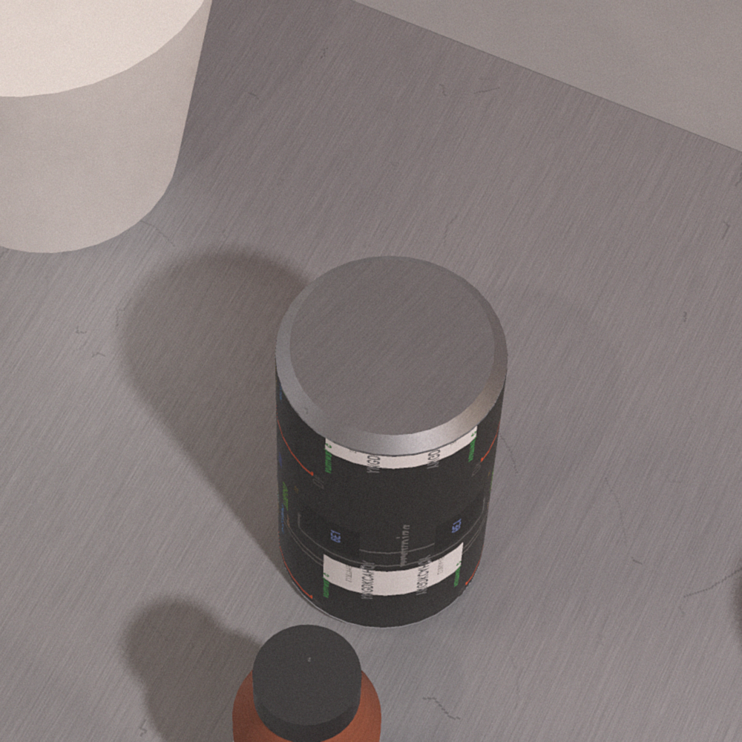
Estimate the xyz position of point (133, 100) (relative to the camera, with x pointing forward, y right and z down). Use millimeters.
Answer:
(801, -74, -85)

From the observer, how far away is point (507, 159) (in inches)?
35.67

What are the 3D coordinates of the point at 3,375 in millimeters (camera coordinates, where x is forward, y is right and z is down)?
(856, -123, 2)

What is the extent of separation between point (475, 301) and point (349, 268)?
0.124 ft

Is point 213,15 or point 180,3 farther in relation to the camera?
point 213,15

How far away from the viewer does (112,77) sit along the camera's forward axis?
30.67 inches

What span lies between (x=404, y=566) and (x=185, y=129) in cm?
21.5

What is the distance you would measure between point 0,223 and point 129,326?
2.19 inches

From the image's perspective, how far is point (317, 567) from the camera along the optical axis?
0.79m

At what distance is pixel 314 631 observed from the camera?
2.322ft

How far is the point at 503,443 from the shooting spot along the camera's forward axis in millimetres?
847

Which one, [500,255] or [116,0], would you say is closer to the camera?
[116,0]

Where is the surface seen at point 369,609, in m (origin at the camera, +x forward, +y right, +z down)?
(0.796, -0.001, 0.074)

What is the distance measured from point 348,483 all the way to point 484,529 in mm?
88

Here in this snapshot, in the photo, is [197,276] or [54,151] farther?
[197,276]

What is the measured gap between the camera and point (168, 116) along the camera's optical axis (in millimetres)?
836

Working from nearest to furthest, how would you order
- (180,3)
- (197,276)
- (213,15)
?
(180,3), (197,276), (213,15)

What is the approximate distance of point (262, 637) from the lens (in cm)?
81.0

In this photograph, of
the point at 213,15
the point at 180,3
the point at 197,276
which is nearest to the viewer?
the point at 180,3

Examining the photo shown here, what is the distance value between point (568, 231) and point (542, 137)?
0.134 feet

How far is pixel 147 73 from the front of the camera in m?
0.79

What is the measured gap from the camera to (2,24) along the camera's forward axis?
0.79 metres

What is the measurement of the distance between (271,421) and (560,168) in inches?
5.69
